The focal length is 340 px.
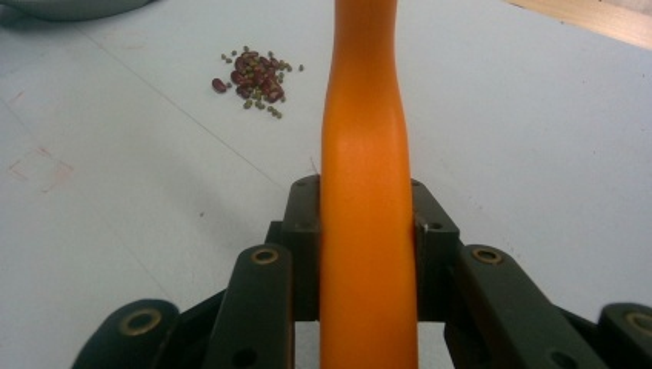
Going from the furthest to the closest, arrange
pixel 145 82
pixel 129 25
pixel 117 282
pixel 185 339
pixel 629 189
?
pixel 129 25 > pixel 145 82 > pixel 629 189 > pixel 117 282 > pixel 185 339

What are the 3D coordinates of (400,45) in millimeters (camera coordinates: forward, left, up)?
(302, -68, 126)

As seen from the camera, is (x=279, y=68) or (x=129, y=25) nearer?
(x=279, y=68)

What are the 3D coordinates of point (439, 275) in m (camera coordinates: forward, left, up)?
(0.077, -0.026, -0.021)

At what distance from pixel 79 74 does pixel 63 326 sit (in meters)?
0.222

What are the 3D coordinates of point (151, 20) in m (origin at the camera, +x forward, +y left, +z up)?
(0.335, 0.175, 0.165)

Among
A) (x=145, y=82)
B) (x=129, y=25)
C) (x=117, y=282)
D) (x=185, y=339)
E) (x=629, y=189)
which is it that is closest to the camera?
(x=185, y=339)

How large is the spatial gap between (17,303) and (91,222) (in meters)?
0.056

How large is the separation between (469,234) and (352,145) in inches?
5.71

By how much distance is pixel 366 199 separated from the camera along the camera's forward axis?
82 millimetres

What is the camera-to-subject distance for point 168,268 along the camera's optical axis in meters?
0.197

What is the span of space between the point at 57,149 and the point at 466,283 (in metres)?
0.296

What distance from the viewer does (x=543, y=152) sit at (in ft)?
0.762

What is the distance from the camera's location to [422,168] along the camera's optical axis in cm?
22.9

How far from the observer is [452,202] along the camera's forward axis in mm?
214

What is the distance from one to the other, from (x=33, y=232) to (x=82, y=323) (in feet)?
0.251

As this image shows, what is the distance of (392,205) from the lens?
0.267ft

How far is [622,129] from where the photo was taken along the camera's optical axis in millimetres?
240

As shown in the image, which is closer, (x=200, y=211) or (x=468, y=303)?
(x=468, y=303)

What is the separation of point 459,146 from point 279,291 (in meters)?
0.211

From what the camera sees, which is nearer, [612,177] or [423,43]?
[612,177]

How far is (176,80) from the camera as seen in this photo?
0.286 meters

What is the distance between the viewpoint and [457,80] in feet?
0.901
